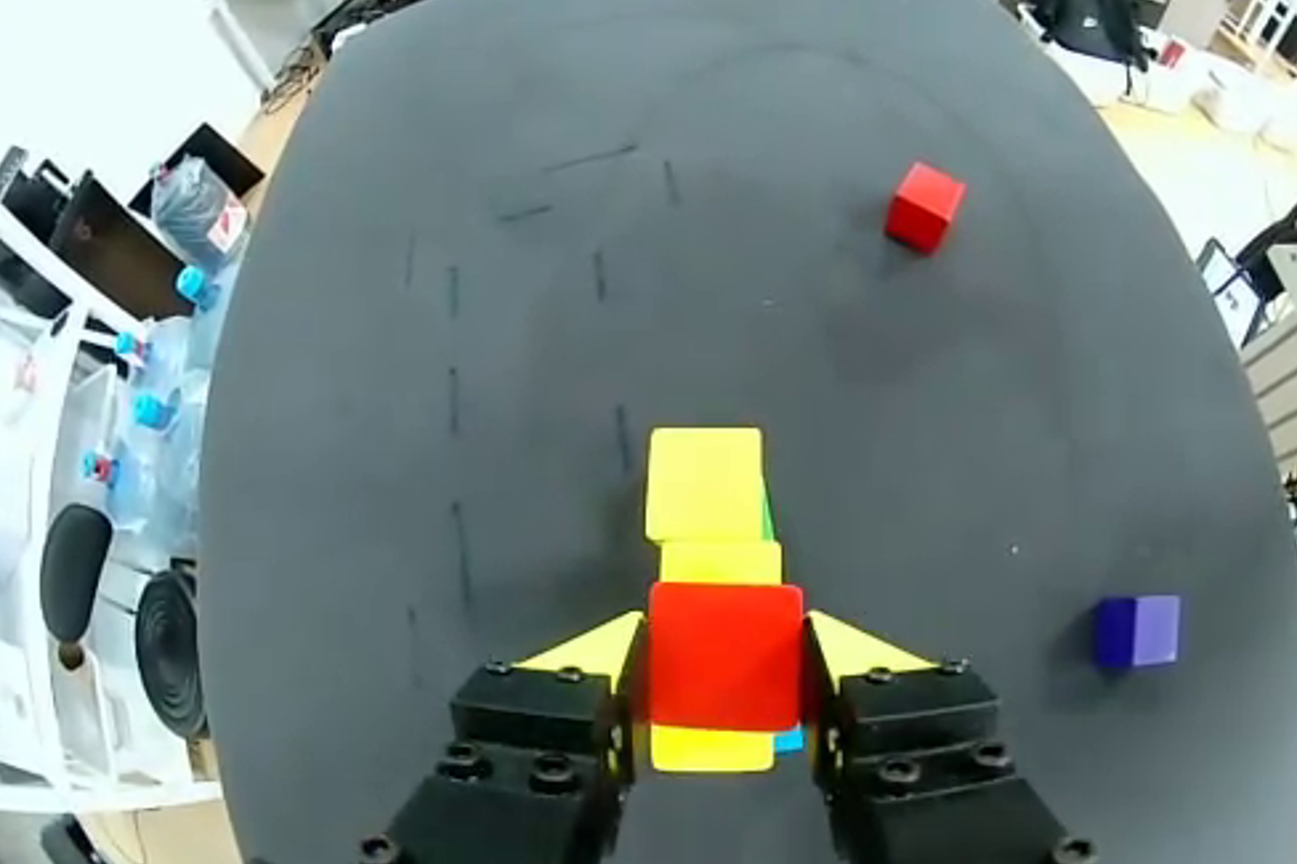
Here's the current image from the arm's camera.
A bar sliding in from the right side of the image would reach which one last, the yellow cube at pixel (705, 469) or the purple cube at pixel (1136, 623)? the yellow cube
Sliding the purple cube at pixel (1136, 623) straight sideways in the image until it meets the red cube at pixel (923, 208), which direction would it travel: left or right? left
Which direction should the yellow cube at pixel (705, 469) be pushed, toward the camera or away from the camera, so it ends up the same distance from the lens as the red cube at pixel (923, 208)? away from the camera
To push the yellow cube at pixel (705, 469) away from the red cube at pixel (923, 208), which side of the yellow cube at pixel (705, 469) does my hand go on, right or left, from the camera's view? right
